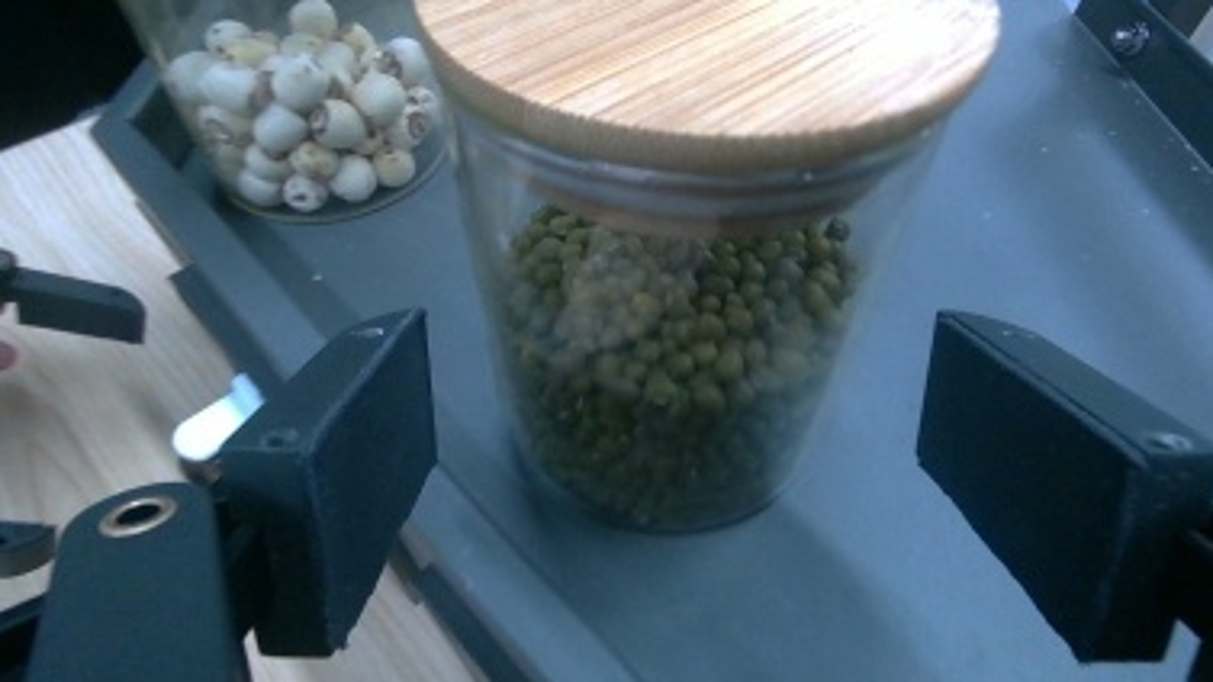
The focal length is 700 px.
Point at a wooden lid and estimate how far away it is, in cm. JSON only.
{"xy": [712, 46], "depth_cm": 7.1}
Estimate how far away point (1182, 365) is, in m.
0.15
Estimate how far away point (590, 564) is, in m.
0.12
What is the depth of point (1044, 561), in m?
0.07
